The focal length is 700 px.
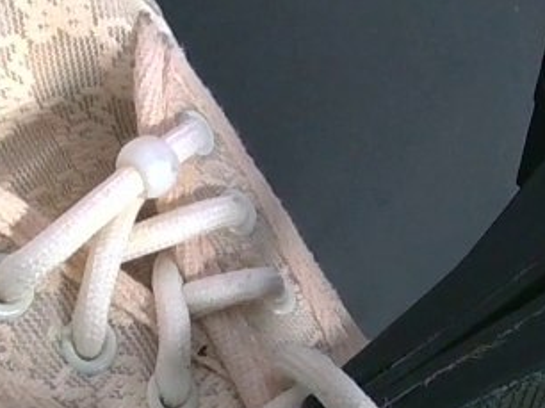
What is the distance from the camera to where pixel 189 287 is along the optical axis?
106 mm

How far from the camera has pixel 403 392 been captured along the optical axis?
0.097 m

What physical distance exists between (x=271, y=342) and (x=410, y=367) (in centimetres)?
2.4

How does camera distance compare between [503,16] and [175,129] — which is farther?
[503,16]

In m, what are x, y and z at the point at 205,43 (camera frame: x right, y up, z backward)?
(-0.020, 0.048, -0.212)

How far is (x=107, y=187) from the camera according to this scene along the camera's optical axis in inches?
3.93

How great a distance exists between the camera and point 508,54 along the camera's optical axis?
1.437ft

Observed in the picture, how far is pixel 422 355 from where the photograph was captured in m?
0.099

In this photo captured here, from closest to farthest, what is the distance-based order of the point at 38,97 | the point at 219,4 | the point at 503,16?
the point at 38,97, the point at 219,4, the point at 503,16

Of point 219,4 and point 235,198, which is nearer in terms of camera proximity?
point 235,198

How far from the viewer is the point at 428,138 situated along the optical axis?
319mm

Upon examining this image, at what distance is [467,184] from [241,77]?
161mm

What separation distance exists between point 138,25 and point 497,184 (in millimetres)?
288

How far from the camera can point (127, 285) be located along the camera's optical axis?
10.2 cm

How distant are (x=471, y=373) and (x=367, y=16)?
0.753 ft

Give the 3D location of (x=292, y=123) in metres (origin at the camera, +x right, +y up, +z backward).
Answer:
(0.007, 0.027, -0.238)

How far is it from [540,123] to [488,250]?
51mm

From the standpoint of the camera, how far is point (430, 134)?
1.055 ft

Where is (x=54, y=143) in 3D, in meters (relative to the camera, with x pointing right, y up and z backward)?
(-0.038, 0.011, -0.121)

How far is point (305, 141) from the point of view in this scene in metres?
0.242

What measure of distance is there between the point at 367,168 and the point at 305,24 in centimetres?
5.9

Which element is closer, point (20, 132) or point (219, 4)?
point (20, 132)

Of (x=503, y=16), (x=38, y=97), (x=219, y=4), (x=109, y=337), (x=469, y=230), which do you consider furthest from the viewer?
(x=503, y=16)
